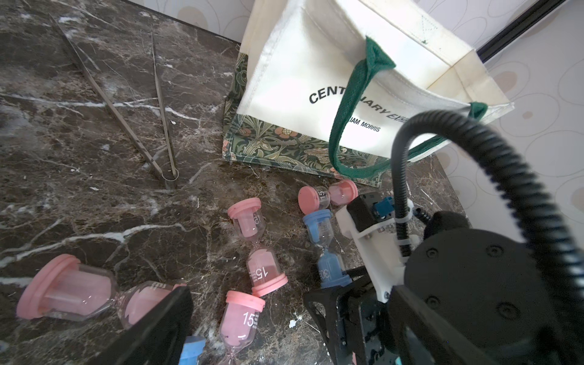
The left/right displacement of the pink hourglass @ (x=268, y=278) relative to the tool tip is 0.9 inches to the left.
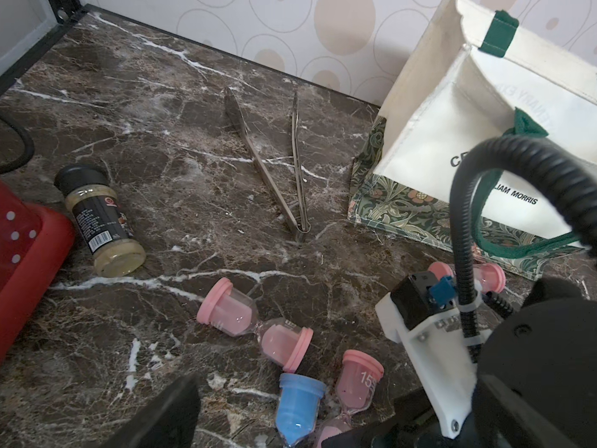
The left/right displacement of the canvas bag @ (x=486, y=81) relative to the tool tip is 4.8 inches to the right.
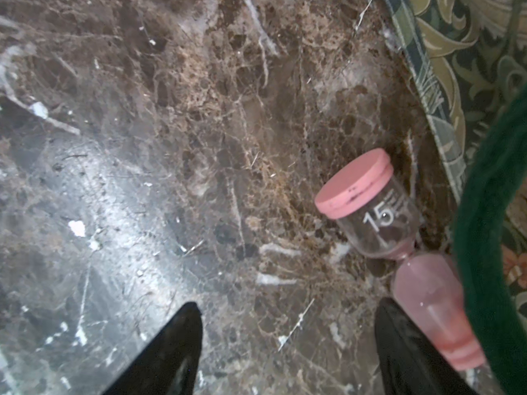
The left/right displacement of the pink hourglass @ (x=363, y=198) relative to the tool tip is 1.3 inches to the right.
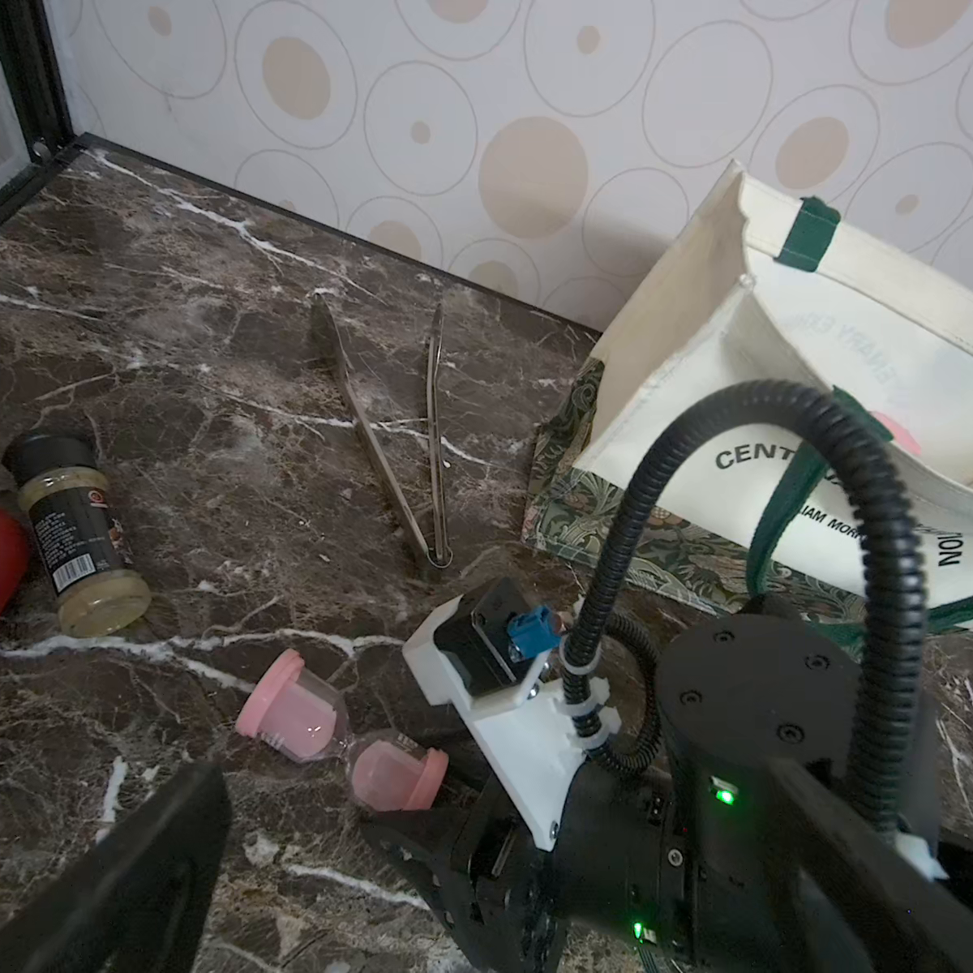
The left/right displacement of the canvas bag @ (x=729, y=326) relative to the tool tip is 4.6 inches to the right.
